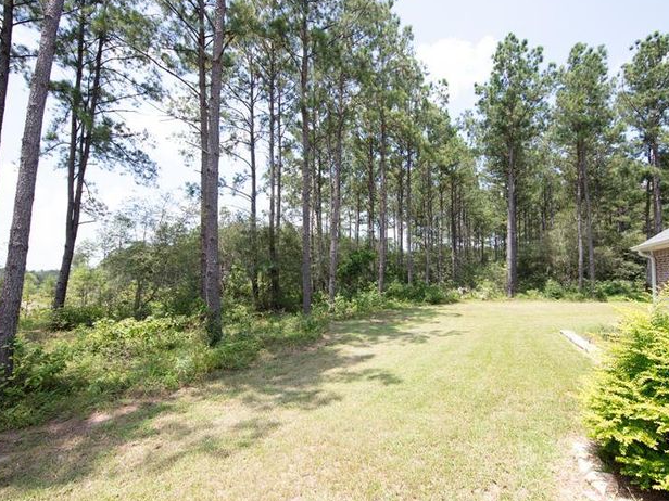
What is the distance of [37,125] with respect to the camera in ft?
19.8

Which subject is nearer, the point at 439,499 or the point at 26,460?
the point at 439,499

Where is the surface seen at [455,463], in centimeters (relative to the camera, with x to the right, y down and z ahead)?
(112, 195, 273)

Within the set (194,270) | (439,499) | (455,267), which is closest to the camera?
(439,499)

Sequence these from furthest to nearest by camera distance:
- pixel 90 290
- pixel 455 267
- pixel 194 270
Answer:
pixel 455 267 → pixel 90 290 → pixel 194 270

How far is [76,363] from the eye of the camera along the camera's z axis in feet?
21.0

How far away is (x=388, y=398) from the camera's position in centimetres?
448

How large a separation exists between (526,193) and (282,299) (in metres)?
21.8

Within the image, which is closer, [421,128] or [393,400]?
[393,400]

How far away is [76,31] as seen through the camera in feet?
41.4

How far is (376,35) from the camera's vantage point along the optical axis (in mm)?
13622

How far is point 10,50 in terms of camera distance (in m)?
10.6

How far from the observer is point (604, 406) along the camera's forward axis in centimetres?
241

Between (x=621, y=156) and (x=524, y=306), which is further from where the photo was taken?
(x=621, y=156)

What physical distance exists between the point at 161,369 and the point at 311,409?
322 centimetres

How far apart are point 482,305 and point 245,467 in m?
15.9

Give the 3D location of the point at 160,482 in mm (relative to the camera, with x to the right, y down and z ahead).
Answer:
(-1494, 2068, 2966)

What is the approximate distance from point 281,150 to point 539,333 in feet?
41.7

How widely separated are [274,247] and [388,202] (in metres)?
14.6

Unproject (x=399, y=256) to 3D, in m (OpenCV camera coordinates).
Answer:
(4.71, 0.56, 22.27)

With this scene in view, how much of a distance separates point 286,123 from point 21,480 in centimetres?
1405

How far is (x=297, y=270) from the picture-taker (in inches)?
636

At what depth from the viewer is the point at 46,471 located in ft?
11.0
